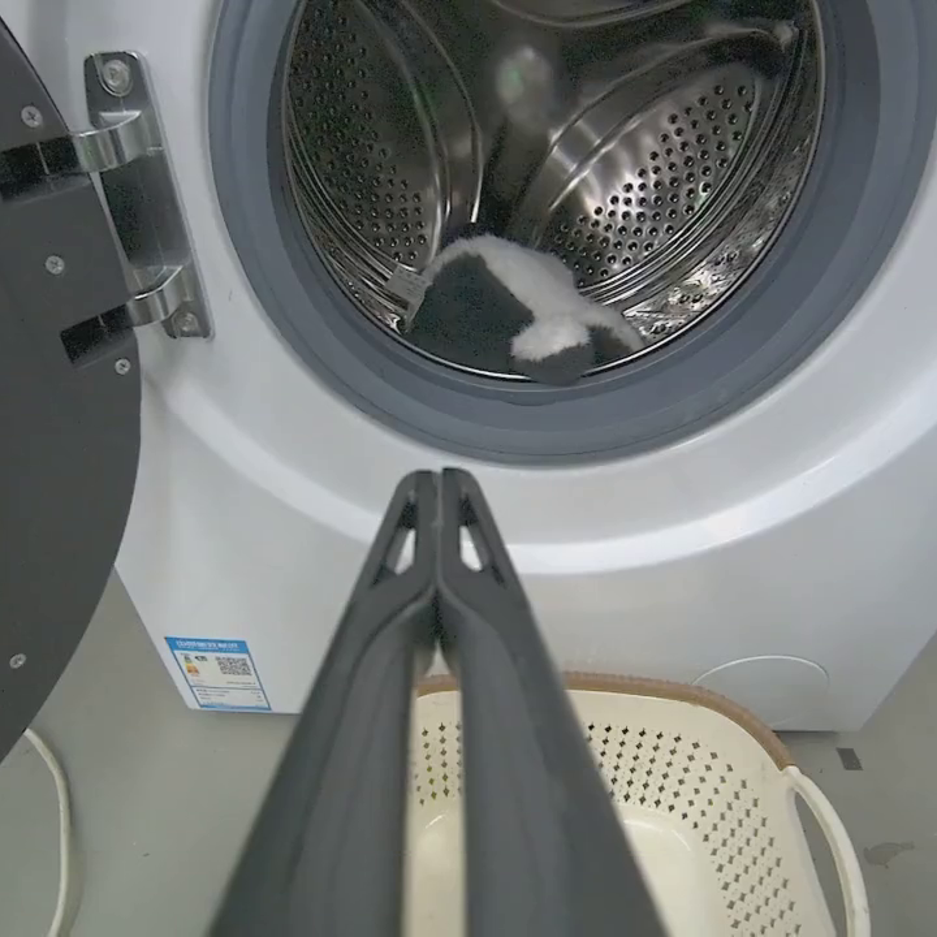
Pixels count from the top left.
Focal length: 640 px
(1) Answer true or false: the fluffy black-and-white panda soft toy at (506, 320) is to the right of the steel hinge at (120, 158).
Solution: true
(2) Suppose the camera were aimed squarely at the steel hinge at (120, 158). Which way, right or left, should it pan to center the fluffy black-and-white panda soft toy at (506, 320)?
Solution: right
(3) If the picture loses rows of pixels from its bottom, does the steel hinge at (120, 158) outlast the fluffy black-and-white panda soft toy at (506, 320)?
Solution: yes
